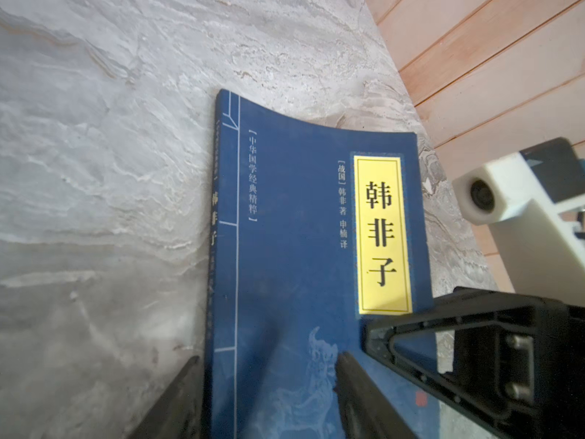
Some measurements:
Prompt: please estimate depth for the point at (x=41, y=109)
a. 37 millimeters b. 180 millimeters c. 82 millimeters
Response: c

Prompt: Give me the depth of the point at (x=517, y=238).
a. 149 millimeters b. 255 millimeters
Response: a

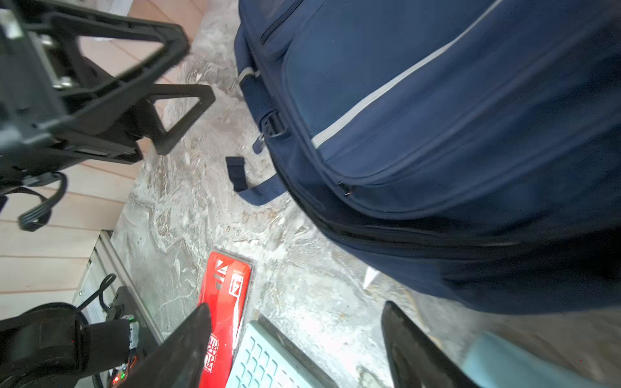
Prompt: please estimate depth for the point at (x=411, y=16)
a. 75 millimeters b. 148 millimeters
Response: b

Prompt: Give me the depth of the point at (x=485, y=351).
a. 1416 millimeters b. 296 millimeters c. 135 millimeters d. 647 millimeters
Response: c

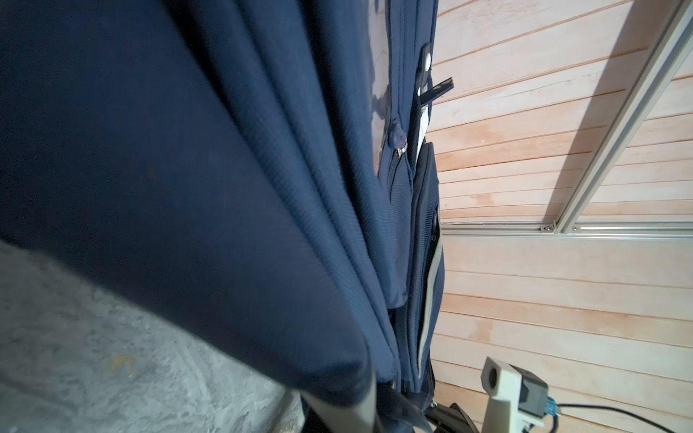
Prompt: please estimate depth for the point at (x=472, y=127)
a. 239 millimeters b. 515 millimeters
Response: b

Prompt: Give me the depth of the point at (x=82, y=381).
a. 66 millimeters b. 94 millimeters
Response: b

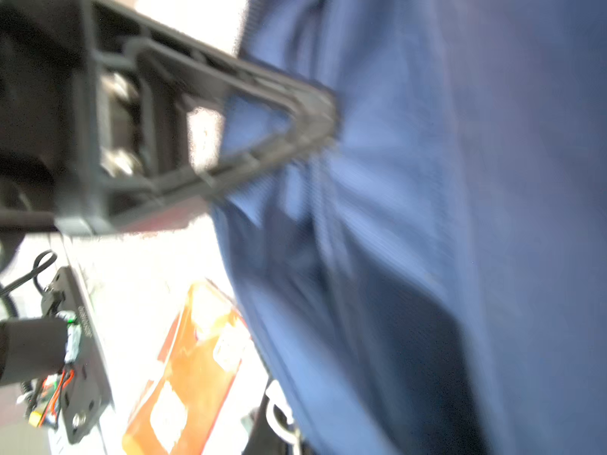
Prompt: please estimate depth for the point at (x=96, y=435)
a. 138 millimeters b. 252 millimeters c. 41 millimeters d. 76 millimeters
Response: b

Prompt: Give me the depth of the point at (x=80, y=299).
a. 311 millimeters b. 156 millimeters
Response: a

